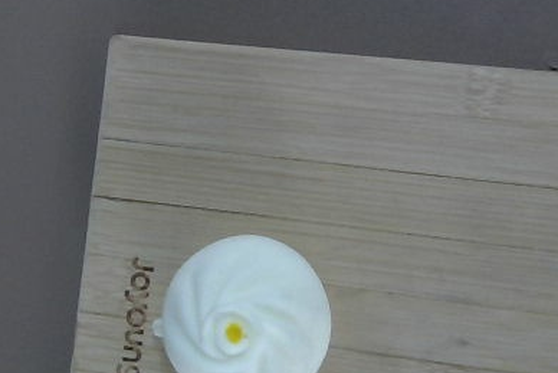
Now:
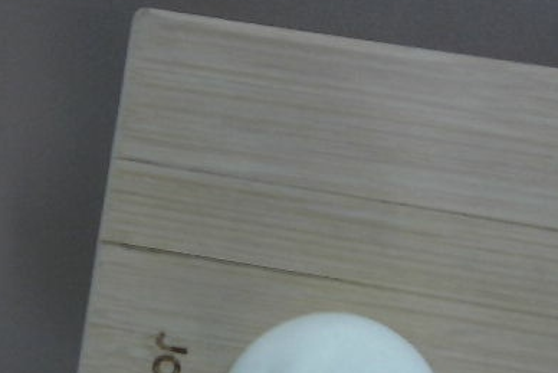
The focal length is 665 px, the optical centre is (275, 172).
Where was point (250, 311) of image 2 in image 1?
[195, 239]
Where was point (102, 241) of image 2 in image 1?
[94, 195]
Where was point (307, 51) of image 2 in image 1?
[226, 57]
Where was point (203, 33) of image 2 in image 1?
[156, 50]
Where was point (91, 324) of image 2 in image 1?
[88, 253]
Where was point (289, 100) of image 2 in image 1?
[216, 91]
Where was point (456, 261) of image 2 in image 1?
[336, 197]
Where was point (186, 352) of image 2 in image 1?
[153, 270]
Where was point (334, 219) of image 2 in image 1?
[250, 172]
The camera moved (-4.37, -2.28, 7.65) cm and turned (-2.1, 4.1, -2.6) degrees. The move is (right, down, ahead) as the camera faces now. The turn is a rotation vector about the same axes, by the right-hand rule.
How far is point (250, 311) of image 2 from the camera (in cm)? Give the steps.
In image 1: (195, 239)
Lens distortion: small
Corrected for the turn = (195, 239) rotated by (2.1, -4.1, 2.6) degrees = (144, 210)
Disparity in x = 144 - 250 = -106 px
Pixels from centre = 144 - 275 = -131 px
Depth = (focal length × move right - pixels from centre × move ahead) / disparity = (665 × (-4.37) - (-131) × 7.65) / (-106) = (-2906.05 - (-1002.15)) / (-106) = -1903.9 / (-106) = 18.0 cm
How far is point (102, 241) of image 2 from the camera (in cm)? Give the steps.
In image 1: (94, 195)
Lens distortion: small
Corrected for the turn = (94, 195) rotated by (2.1, -4.1, 2.6) degrees = (42, 161)
Disparity in y = 161 - 241 = -80 px
Pixels from centre = 161 - 172 = -11 px
Depth = (focal length × move down - pixels from centre × move ahead) / disparity = (665 × (-2.28) - (-11) × 7.65) / (-80) = (-1516.2 - (-84.15)) / (-80) = -1432.05 / (-80) = 17.9 cm
